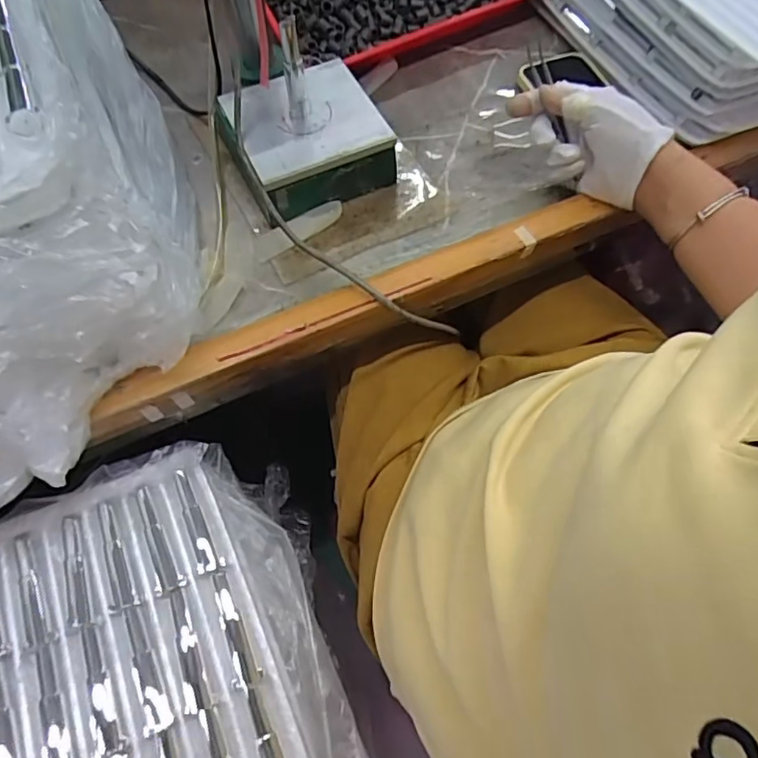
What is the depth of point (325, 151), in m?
0.475
